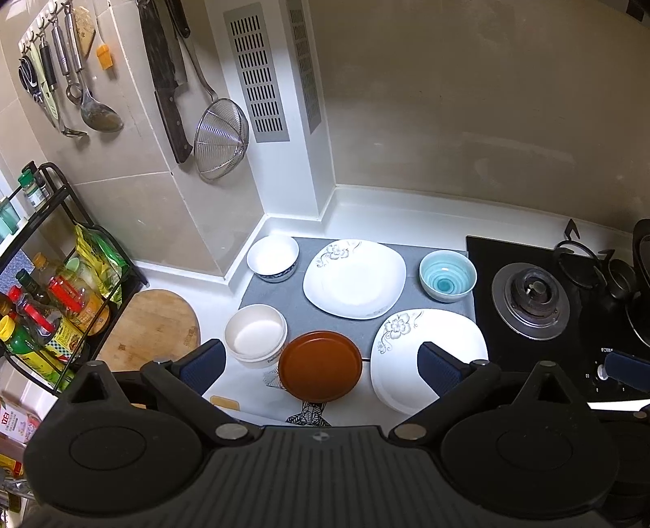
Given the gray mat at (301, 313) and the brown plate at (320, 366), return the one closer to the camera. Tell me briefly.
That's the brown plate.

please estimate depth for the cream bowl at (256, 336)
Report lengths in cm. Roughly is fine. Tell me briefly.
The camera is 58 cm from the cream bowl at (256, 336).

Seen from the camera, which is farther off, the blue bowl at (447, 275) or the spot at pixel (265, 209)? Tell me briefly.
The spot at pixel (265, 209) lies farther out.

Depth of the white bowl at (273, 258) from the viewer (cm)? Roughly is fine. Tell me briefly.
66 cm, roughly.

